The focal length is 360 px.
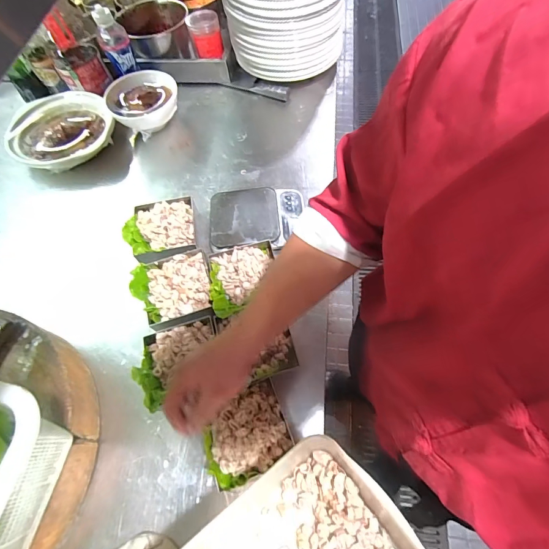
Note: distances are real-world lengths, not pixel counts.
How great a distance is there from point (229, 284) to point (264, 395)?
0.19 meters

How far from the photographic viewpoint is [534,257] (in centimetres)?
19.7

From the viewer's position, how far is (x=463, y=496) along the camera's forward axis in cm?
32.3

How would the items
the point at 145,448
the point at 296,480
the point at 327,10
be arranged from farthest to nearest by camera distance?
the point at 327,10 > the point at 145,448 > the point at 296,480

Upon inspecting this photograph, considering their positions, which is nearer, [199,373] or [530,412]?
[530,412]

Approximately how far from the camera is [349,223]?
0.40m

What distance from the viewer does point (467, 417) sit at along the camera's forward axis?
0.29m

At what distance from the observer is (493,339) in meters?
0.24

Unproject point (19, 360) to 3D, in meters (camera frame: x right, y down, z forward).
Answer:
(-0.414, 0.137, 0.598)

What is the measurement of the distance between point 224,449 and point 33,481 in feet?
0.75

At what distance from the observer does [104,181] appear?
899 mm

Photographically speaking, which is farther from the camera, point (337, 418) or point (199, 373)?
point (337, 418)

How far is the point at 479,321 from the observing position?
239 mm

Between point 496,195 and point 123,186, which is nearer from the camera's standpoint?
point 496,195

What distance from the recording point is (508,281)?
21.4 centimetres

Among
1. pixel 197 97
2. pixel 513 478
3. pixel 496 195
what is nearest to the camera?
pixel 496 195

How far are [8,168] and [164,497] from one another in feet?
2.84

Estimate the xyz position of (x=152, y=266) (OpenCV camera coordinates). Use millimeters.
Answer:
(-233, -19, 687)

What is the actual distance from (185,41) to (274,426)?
101.0 centimetres

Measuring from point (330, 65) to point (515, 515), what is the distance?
98.0cm

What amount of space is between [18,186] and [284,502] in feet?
3.00

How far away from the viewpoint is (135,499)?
0.57 metres

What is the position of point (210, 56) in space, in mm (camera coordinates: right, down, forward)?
(-178, -611, 961)
